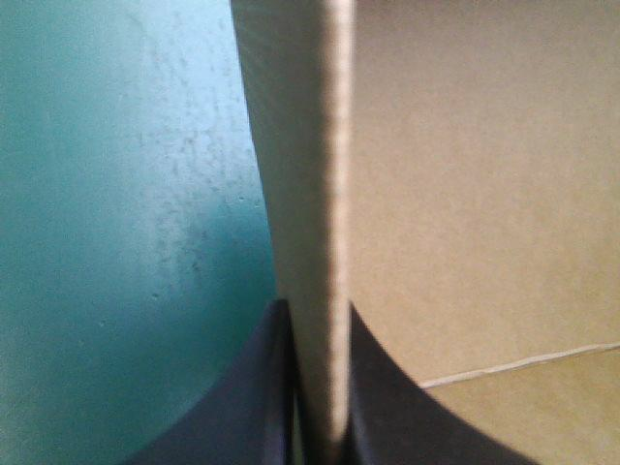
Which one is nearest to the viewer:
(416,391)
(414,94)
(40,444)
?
(416,391)

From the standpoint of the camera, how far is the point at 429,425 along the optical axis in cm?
6.6

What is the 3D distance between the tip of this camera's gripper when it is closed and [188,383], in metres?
0.174

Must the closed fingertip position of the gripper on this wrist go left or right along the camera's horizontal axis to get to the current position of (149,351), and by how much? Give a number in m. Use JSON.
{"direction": "left", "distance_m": 0.088}

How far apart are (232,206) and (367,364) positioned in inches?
8.46

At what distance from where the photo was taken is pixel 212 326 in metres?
0.275

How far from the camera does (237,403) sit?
0.243 ft

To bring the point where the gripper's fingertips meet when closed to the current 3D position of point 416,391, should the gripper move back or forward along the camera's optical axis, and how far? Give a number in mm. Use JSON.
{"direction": "back", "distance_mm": 44}

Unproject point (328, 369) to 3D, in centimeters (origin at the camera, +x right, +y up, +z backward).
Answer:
(0.4, -2.8, -8.4)

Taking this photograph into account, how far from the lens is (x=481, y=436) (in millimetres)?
64

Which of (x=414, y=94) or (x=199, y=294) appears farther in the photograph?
(x=199, y=294)

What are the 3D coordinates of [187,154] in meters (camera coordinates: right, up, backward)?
(-0.072, 0.033, -0.290)

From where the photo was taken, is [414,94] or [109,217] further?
[109,217]

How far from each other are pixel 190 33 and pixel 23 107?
0.348 feet

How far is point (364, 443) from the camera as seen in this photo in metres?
0.062

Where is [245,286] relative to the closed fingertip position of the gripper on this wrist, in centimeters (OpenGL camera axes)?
(-3.8, -1.4, -16.3)

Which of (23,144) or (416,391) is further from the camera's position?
(23,144)

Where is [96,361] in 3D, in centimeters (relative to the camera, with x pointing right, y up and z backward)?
(-11.2, -8.2, -25.8)

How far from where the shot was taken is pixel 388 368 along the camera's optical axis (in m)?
0.084

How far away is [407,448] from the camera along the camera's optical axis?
6.0 centimetres

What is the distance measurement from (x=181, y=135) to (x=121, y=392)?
0.149m

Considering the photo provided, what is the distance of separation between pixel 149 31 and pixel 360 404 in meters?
0.286

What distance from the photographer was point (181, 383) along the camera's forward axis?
0.266m

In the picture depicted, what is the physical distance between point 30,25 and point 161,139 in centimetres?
9.8

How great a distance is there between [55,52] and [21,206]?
0.092 meters

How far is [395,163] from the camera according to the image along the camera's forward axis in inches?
6.82

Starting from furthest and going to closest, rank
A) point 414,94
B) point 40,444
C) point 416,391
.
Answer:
point 40,444
point 414,94
point 416,391
